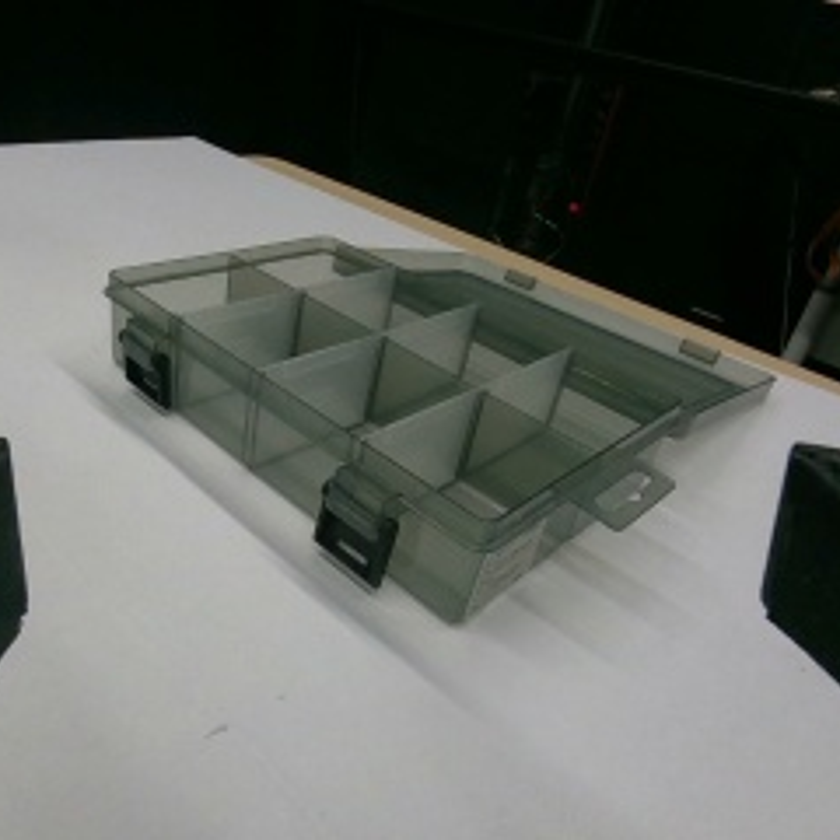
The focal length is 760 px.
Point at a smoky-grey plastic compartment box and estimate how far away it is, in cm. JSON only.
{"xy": [442, 439], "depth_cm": 26.4}
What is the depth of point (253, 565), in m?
0.238
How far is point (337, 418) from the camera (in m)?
0.300
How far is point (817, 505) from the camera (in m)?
0.077
